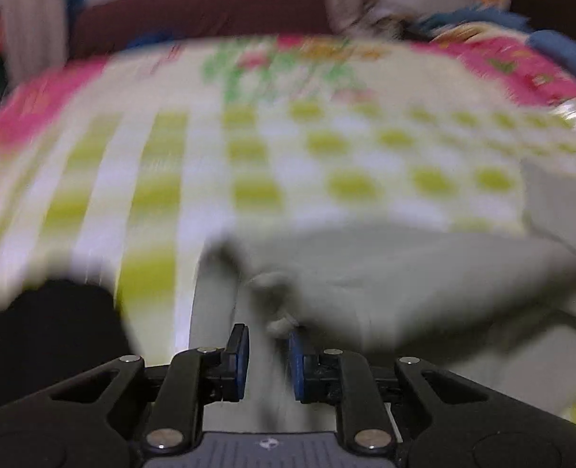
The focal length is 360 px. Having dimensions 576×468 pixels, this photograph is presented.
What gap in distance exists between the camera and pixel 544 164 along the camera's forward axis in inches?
19.87

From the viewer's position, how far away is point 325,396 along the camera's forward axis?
3.67 inches

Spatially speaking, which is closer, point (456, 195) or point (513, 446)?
point (513, 446)

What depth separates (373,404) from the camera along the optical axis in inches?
2.80

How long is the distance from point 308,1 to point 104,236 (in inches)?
78.85

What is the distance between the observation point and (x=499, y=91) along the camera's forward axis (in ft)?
2.388

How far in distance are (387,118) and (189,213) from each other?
0.383 meters

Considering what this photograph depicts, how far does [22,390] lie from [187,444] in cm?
16.6

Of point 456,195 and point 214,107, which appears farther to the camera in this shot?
point 214,107

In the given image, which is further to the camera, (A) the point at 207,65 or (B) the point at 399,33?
(B) the point at 399,33

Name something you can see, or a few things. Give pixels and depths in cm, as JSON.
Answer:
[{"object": "checked bedspread", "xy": [169, 168], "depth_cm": 39.2}]

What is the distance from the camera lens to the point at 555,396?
0.181 m

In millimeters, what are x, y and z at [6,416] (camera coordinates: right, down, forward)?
(-59, 38, 50)

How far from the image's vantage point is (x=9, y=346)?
0.164 meters

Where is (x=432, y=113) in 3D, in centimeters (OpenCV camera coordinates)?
(27.4, -22.9, 60.6)

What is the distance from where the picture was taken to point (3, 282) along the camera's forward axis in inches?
10.10

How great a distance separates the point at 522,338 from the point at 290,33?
2048mm

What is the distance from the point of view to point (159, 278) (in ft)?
0.902
